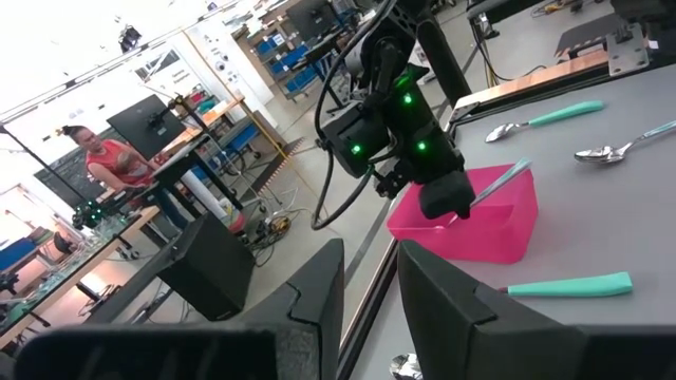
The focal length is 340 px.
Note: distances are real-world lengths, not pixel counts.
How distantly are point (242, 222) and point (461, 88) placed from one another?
2.490m

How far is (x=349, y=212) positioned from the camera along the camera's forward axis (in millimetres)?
2735

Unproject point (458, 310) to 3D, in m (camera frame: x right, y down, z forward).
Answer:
(0.022, 0.022, 0.064)

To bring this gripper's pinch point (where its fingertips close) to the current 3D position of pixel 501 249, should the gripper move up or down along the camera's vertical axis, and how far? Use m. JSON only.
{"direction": "down", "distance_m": 0.049}

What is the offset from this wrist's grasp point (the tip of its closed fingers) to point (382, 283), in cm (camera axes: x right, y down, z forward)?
(5.2, 11.4, 39.5)

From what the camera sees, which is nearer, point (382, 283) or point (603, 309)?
point (603, 309)

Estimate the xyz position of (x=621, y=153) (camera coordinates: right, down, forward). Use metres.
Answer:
(0.372, -0.053, 0.448)

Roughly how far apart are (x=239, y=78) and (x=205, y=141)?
2488mm

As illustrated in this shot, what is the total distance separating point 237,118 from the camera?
5021 mm

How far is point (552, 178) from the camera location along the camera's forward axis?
0.493 meters

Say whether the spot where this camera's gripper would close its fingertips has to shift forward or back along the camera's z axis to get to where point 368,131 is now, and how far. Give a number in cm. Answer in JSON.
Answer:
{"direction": "forward", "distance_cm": 28.5}

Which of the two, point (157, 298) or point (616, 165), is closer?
point (616, 165)

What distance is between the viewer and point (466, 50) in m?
3.935

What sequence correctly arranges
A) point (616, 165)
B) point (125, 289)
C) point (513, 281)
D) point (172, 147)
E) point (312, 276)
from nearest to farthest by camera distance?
point (312, 276) < point (513, 281) < point (616, 165) < point (125, 289) < point (172, 147)

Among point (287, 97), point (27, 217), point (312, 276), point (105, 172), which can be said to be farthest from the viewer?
point (287, 97)

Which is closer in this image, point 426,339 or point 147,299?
point 426,339

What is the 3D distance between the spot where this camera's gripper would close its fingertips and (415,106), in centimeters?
32.2

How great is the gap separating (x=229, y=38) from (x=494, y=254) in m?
5.960

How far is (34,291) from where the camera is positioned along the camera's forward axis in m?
2.542

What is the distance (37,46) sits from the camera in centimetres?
413.1

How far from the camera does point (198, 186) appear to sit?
3620 mm

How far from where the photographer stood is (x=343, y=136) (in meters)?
0.392

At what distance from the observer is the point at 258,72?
561.6 centimetres

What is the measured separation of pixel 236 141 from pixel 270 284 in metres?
2.648

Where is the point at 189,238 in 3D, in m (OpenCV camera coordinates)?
(-1.113, 0.330, 2.504)

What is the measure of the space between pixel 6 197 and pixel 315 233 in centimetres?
348.3

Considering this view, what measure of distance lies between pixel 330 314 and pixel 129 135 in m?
3.256
